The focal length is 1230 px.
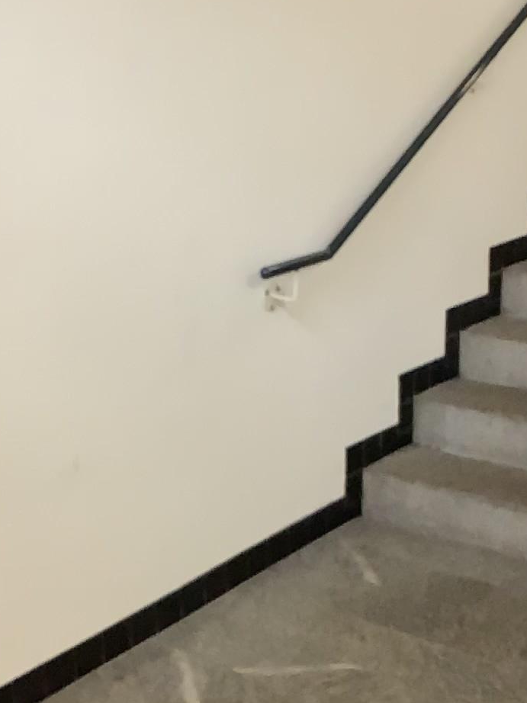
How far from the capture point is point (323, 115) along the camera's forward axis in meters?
3.45

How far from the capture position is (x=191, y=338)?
313 cm

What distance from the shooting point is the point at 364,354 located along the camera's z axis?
12.5 ft

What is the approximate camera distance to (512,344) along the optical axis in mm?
4165

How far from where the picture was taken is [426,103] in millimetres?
3889

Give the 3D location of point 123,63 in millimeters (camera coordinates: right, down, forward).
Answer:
(-315, -646, 2789)

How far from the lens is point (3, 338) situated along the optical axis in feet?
8.55

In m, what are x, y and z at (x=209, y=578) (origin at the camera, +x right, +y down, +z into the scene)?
(-0.15, 0.62, 3.32)

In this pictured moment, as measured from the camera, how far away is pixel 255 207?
3.27m

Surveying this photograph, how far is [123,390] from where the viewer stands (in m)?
2.94

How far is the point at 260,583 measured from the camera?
3.41m
